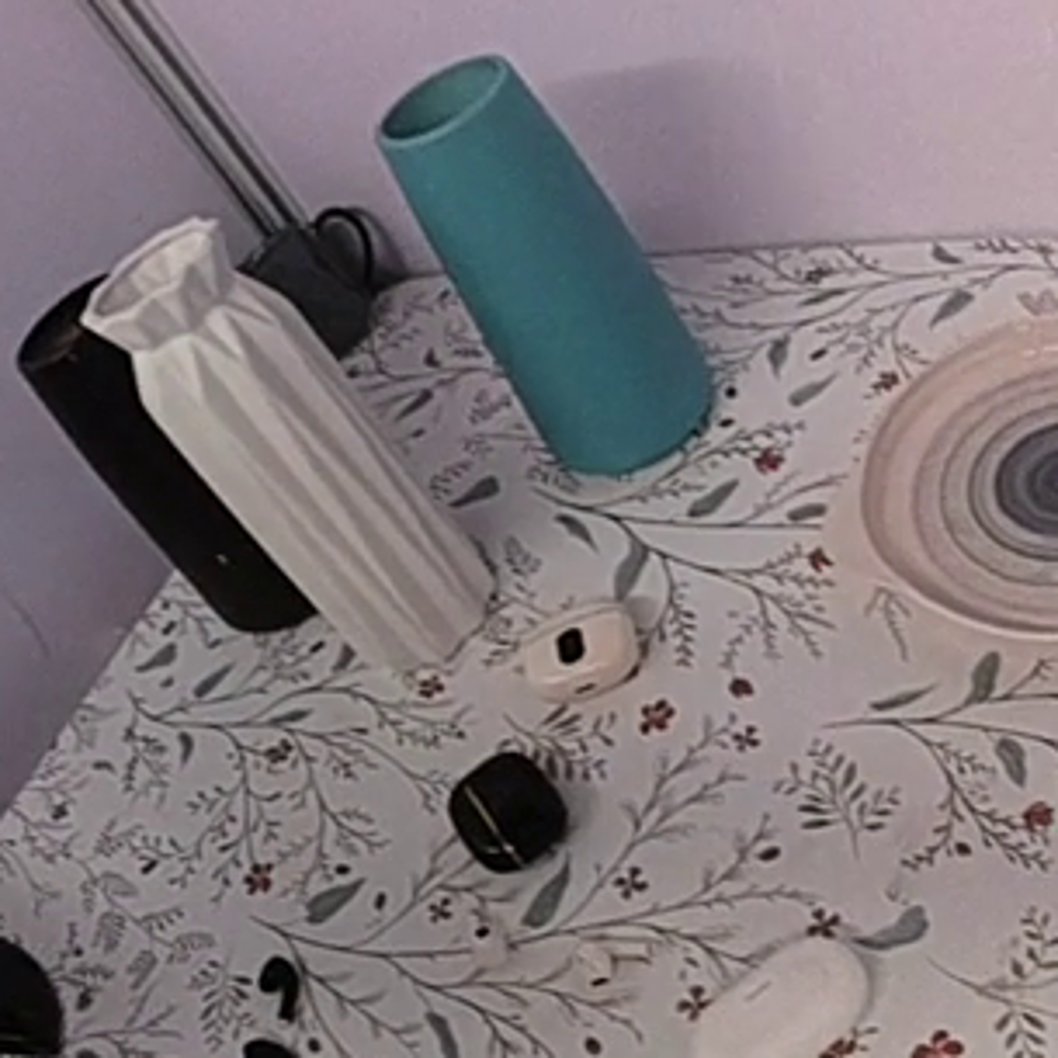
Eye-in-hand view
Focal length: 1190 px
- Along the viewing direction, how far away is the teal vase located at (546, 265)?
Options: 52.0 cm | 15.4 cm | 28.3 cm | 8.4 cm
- 52.0 cm
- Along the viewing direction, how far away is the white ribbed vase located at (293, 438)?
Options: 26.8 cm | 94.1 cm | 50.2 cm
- 50.2 cm
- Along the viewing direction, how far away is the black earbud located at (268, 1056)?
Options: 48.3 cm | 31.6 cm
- 48.3 cm
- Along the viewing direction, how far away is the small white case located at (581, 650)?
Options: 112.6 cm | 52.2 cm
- 52.2 cm
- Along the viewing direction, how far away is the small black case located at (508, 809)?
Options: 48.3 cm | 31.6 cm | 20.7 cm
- 48.3 cm
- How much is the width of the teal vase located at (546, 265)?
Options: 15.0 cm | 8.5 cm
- 8.5 cm
